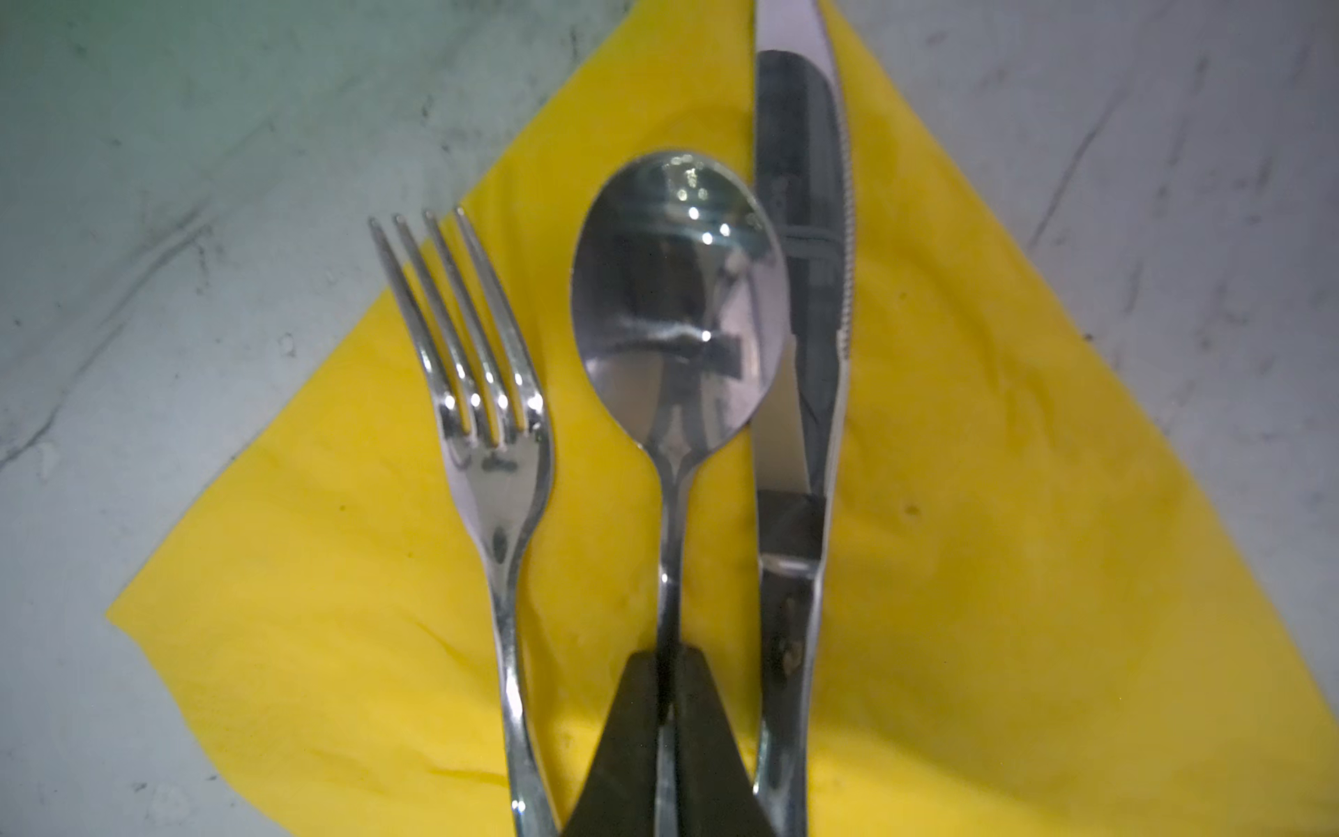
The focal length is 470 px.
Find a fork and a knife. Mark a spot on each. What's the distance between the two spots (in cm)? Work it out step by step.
Fork: pixel (495, 431), depth ~ 9.1 cm
Knife: pixel (802, 149), depth ~ 7.3 cm
Offset in the image plane ~ 6.8 cm
Depth offset = 9.1 - 7.3 = 1.8 cm
Straight-line distance = sqrt(offset in the image plane**2 + depth offset**2) = sqrt(6.8**2 + 1.8**2) = 7.0 cm
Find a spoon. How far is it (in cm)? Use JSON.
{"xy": [681, 291], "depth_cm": 7.3}
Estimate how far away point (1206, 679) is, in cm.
7.9
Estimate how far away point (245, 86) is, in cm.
8.9
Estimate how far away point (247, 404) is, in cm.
10.2
